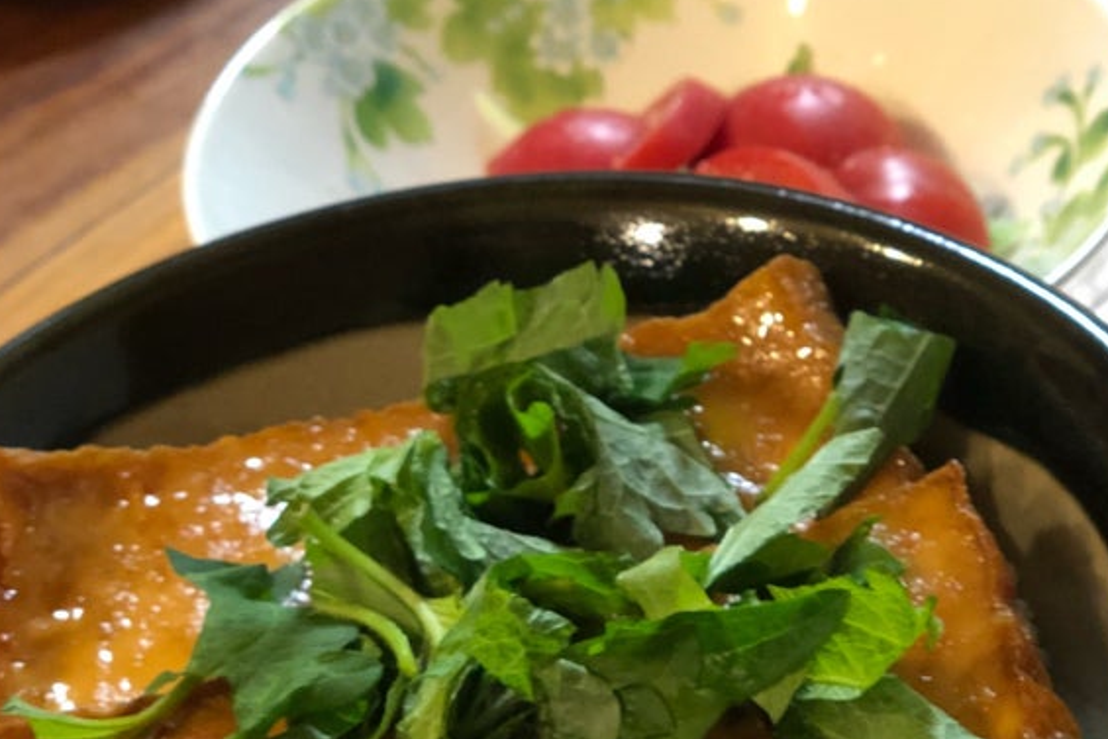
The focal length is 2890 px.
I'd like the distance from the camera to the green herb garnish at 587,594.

28.6 cm

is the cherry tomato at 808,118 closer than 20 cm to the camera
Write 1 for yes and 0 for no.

0

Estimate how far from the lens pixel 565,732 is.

27.8 cm

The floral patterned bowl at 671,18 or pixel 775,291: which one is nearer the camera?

Pixel 775,291

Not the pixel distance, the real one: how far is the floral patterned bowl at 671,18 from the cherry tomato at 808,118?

4.3 cm

